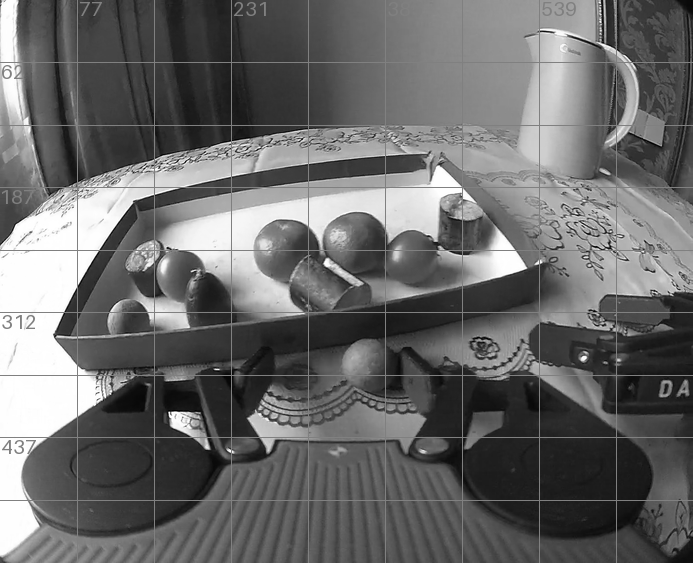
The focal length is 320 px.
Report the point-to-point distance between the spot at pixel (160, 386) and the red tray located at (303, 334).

The real-world distance between the spot at pixel (160, 386) and the red tray located at (303, 334) is approximately 86 mm.

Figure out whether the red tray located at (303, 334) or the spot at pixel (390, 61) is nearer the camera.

Depth-wise, of the spot at pixel (390, 61) and the red tray located at (303, 334), the nearer is the red tray located at (303, 334).

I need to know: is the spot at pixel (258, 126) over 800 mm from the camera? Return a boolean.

True

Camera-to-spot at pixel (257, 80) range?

Seen from the camera, the spot at pixel (257, 80) lies at a depth of 1042 mm.

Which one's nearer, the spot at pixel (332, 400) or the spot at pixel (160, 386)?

Comparing the spot at pixel (332, 400) and the spot at pixel (160, 386), the smaller distance from the camera belongs to the spot at pixel (160, 386).

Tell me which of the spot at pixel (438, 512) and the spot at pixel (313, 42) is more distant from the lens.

Of the spot at pixel (438, 512) and the spot at pixel (313, 42), the one farther from the camera is the spot at pixel (313, 42).

